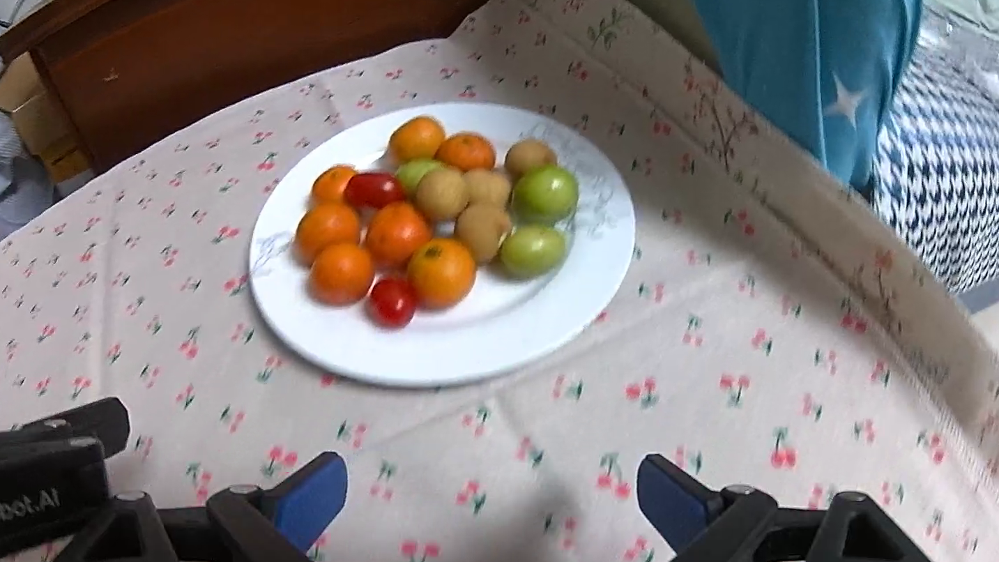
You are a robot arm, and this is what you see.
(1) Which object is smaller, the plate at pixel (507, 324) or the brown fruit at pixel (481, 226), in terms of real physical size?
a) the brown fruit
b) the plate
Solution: a) the brown fruit
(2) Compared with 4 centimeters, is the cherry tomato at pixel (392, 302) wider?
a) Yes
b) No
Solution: b) No
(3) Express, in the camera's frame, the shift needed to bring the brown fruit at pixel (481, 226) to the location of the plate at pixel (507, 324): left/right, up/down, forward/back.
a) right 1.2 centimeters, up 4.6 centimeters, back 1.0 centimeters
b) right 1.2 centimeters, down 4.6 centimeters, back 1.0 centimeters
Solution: b) right 1.2 centimeters, down 4.6 centimeters, back 1.0 centimeters
